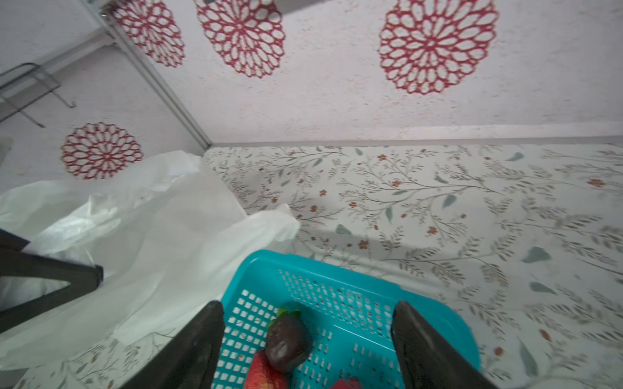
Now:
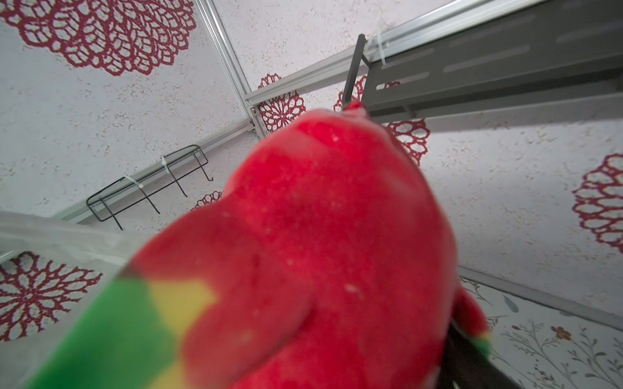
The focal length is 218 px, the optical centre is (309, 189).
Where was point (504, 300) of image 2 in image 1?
[355, 151]
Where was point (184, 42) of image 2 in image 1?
out of view
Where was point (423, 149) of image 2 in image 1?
[282, 34]
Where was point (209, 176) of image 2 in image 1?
[69, 102]
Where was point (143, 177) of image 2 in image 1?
out of view
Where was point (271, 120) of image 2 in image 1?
[133, 29]
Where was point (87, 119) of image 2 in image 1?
out of view
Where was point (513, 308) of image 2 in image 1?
[359, 153]
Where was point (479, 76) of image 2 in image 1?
out of view
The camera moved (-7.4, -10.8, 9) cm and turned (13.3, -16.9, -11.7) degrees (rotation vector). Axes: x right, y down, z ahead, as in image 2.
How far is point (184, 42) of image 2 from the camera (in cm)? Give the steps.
Same point in image 1: out of view, so can't triangulate
Depth ≈ 55.5 cm
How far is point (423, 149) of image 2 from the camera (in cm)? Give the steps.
Same point in image 1: (282, 34)
Lens distortion: small, but non-square pixels can throw off triangulation
Depth ≈ 39.4 cm
